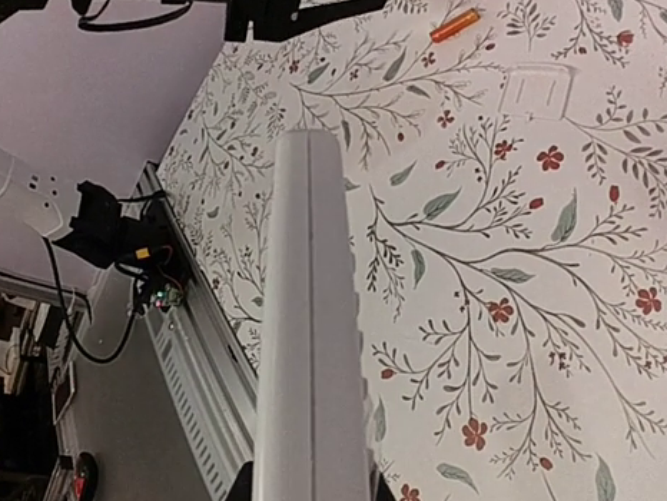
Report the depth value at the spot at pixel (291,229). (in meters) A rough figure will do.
about 0.09 meters
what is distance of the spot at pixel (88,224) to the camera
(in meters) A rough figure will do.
about 0.51 meters
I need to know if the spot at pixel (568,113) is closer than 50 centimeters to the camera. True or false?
true
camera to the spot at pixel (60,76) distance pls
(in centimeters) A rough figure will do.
about 63 centimeters
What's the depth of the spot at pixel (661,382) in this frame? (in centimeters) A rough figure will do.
about 20 centimeters
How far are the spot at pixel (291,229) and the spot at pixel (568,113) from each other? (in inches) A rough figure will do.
about 10 inches
